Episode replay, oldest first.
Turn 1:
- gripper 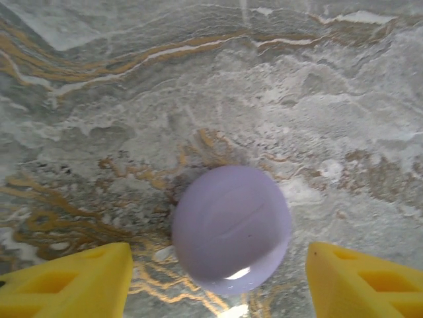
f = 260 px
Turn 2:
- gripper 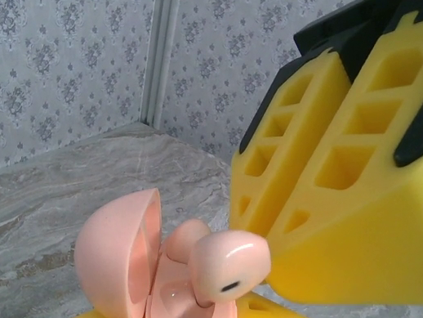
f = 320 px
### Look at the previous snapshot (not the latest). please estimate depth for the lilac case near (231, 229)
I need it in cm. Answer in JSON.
{"value_cm": 9.4}

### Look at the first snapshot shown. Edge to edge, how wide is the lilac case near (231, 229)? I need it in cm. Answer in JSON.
{"value_cm": 4.8}

